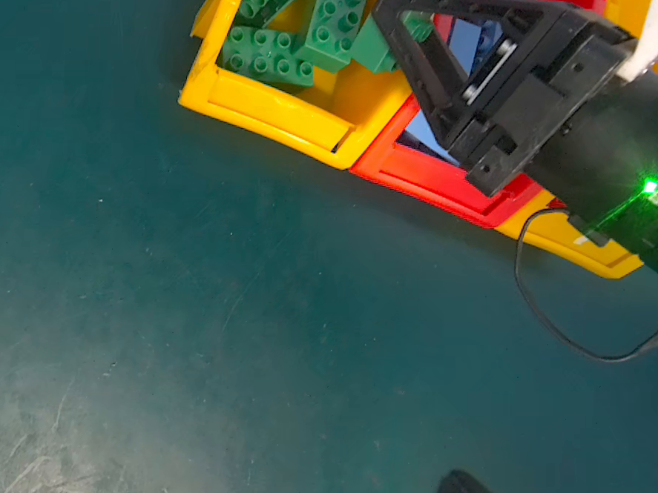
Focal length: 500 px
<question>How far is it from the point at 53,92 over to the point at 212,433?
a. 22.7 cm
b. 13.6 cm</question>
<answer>a.</answer>
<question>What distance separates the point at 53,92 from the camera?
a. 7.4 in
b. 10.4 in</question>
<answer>b.</answer>
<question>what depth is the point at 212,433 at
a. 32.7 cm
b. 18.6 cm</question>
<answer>a.</answer>
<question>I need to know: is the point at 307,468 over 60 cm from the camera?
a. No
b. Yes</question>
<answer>a.</answer>
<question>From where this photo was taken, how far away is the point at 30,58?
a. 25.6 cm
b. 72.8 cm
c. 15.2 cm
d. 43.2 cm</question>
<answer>a.</answer>
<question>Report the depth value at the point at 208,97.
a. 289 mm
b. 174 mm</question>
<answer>a.</answer>
